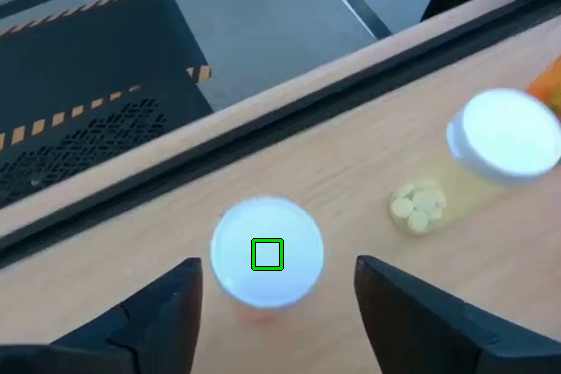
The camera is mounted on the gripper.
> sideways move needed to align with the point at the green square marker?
For the point at the green square marker: 5 mm left.
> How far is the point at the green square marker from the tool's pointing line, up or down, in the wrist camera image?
18 mm up.
